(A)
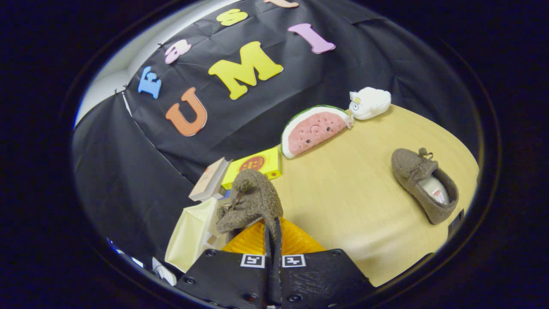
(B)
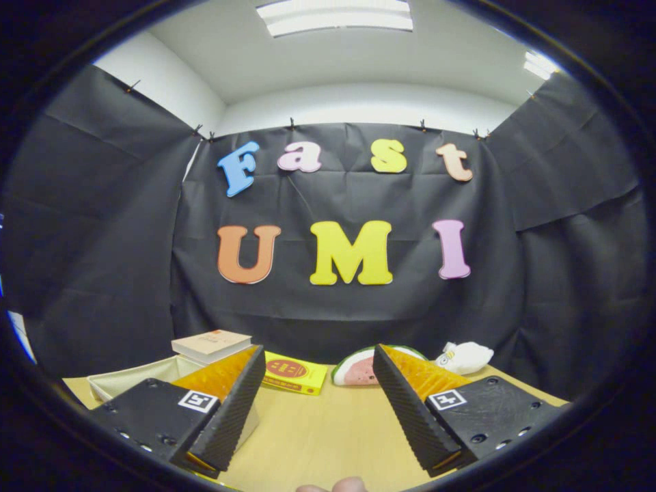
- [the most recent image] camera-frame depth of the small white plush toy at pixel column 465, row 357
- 0.496 metres
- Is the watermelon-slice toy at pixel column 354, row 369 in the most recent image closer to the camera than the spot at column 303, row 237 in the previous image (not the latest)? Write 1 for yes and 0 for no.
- 0
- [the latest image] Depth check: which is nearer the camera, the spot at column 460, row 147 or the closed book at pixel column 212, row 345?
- the closed book at pixel column 212, row 345
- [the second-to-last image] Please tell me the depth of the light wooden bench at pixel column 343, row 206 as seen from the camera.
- 0.280 metres
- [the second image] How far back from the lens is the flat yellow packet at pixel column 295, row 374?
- 0.543 metres
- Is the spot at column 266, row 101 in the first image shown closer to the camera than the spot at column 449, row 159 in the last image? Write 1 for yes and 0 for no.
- 1
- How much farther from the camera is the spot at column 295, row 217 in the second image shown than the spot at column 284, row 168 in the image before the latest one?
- 0.462 metres
